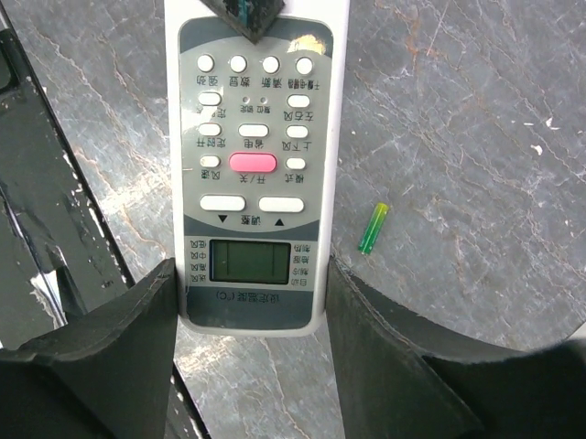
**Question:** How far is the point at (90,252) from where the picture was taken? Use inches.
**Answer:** 12.3

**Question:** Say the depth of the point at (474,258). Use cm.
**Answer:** 34.0

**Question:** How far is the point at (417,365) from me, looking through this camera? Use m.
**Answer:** 0.063

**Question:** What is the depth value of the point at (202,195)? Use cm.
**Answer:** 12.6

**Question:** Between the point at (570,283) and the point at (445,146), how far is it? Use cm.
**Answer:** 15.2

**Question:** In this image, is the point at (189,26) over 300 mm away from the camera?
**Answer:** no

